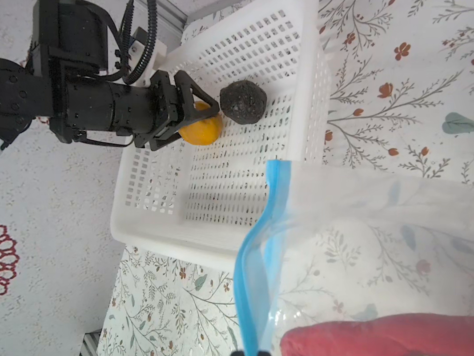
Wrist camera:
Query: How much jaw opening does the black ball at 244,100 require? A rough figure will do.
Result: 6 cm.
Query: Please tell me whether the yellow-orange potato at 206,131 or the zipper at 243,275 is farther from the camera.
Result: The yellow-orange potato.
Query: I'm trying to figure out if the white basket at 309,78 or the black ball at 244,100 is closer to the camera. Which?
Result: The white basket.
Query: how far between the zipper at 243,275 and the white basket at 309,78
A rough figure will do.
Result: 20 cm.
